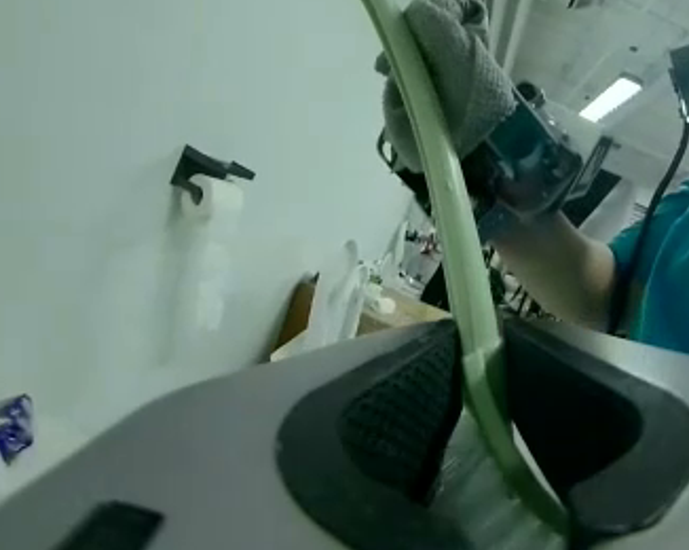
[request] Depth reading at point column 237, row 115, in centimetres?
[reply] 79.2 cm.
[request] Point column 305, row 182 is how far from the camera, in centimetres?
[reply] 126.7 cm.
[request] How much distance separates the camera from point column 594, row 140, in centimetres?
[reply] 15.0 cm.
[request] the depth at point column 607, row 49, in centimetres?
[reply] 134.7 cm.
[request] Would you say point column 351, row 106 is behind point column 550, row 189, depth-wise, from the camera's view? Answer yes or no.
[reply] Yes.
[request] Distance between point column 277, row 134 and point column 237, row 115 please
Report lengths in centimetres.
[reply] 19.2 cm.
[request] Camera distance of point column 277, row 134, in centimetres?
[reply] 96.7 cm.
